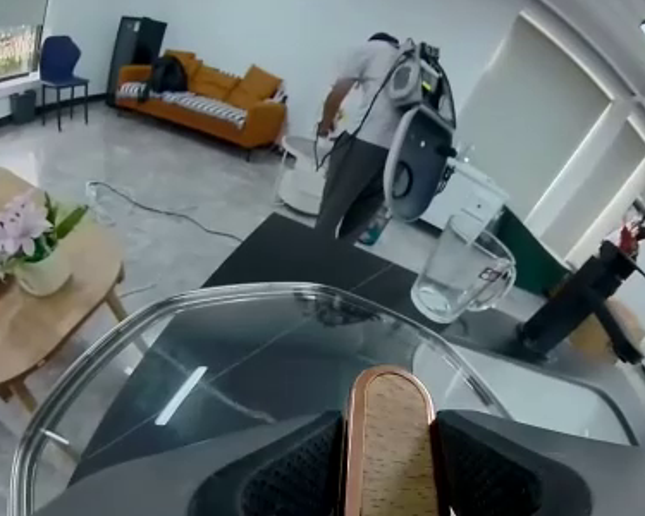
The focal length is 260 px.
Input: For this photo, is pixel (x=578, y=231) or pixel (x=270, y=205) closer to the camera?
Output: pixel (x=270, y=205)
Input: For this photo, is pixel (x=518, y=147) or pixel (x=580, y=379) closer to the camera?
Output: pixel (x=580, y=379)
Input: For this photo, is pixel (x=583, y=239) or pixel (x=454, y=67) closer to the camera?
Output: pixel (x=454, y=67)
